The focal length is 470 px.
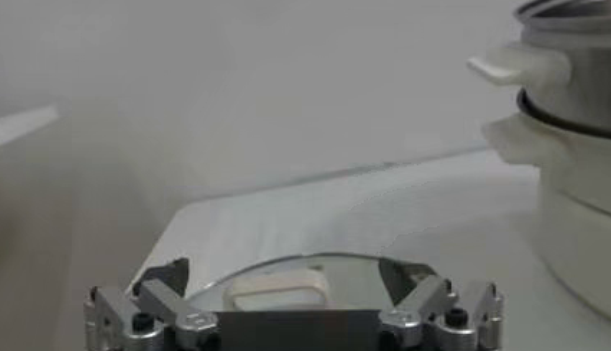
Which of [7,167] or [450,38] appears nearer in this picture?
[450,38]

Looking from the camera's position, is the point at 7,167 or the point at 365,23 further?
the point at 7,167

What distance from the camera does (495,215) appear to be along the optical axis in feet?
1.761

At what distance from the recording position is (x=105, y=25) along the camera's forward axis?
674 millimetres

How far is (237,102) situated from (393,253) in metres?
0.340

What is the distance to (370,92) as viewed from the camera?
2.287 feet

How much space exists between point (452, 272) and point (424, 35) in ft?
1.171

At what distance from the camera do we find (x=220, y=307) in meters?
0.462

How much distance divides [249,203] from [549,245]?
0.411 metres

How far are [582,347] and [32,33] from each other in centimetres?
77.4

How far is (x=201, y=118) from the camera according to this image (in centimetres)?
71.9

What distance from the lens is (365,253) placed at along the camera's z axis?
514mm

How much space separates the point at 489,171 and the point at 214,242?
1.214 ft

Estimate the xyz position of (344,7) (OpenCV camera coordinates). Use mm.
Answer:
(53, -234, 657)

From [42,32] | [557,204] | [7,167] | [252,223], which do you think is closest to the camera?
[557,204]

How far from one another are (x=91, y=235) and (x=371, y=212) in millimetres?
501

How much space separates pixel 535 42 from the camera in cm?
33.8

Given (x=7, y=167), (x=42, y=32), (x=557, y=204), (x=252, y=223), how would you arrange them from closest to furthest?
(x=557, y=204) → (x=252, y=223) → (x=42, y=32) → (x=7, y=167)

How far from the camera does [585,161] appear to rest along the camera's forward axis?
32.2cm

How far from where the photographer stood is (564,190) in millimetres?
357

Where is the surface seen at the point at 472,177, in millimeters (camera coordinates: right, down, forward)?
(214, 2, 634)

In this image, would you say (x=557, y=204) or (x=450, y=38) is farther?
(x=450, y=38)

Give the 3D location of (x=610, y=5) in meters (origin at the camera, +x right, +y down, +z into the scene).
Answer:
(0.271, -0.153, 0.440)
